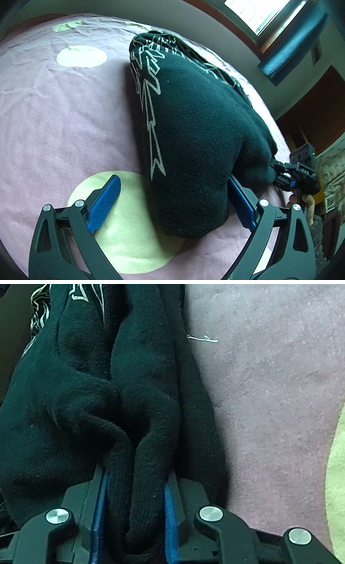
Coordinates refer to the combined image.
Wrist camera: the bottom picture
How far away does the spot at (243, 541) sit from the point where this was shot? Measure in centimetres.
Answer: ~7.4 centimetres.
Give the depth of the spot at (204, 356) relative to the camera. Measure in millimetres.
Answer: ~141 millimetres.
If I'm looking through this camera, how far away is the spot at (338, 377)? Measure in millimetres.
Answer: ~84 millimetres.
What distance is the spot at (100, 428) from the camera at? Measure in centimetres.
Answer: ~10.5 centimetres.
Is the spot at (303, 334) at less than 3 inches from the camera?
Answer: No.
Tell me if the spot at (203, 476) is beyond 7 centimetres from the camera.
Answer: Yes.
